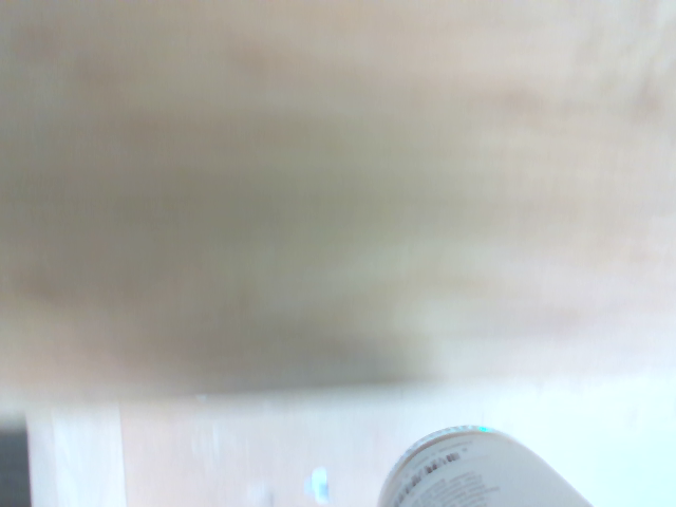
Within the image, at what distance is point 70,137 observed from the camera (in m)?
0.213

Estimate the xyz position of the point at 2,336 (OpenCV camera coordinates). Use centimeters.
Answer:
(-11.1, 2.9, 21.3)

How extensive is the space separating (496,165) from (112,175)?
0.418 feet

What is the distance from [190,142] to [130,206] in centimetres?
2.9

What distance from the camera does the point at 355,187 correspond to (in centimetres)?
21.3

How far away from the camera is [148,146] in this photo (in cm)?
21.3

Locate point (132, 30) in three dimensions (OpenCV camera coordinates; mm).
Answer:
(-68, -72, 213)

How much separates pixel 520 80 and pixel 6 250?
178mm

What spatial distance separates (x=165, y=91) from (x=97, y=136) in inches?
1.06

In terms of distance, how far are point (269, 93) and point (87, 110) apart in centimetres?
6.0

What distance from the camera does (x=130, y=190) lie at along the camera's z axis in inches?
8.40

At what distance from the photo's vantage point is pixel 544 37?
212 millimetres

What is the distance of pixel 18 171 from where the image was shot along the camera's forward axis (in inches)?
8.40

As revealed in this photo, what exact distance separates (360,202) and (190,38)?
0.078 metres

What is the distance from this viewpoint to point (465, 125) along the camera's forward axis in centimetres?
21.3

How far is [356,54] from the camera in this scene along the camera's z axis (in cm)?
21.3

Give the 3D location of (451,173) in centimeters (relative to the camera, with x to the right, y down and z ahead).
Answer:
(3.7, -2.5, 21.4)

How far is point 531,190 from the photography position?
214 millimetres
